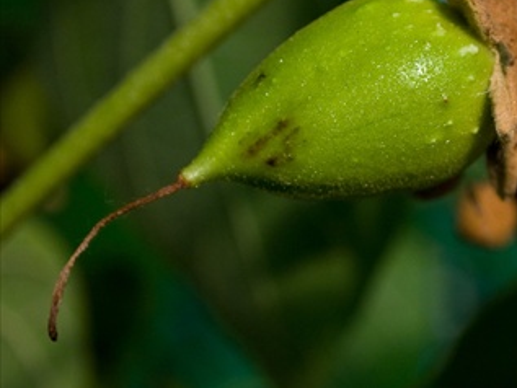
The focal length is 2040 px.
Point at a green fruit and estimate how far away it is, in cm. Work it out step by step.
Location: (349, 108)
Opposite edges: (59, 277), (486, 46)
Size in pixels = √((486 − 59)² + (277 − 46)²) = 485 px
Physical size ≈ 5.0 cm
Distance from the camera = focal length × physical size ÷ size in pixels = 2040 × 5.0 ÷ 485 = 21.0 cm
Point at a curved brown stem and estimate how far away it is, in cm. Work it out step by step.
Location: (92, 237)
Opposite edges: (49, 336), (178, 178)
Size in pixels = √((178 − 49)² + (336 − 178)²) = 204 px
Physical size ≈ 2.1 cm
Distance from the camera = focal length × physical size ÷ size in pixels = 2040 × 2.1 ÷ 204 = 21.0 cm
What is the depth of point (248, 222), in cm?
31.0
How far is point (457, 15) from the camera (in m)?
0.214
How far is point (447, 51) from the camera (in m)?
0.211
